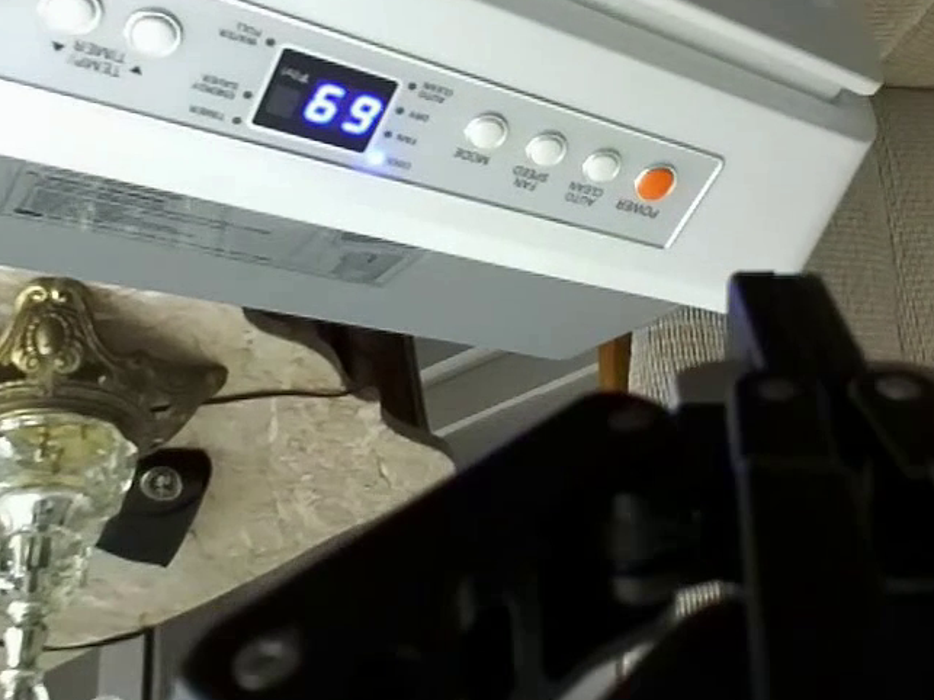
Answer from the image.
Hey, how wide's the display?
3.8 cm
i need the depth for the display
34.8 cm
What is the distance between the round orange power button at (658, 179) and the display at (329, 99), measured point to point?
13.4 cm
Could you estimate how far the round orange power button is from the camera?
41.7 cm
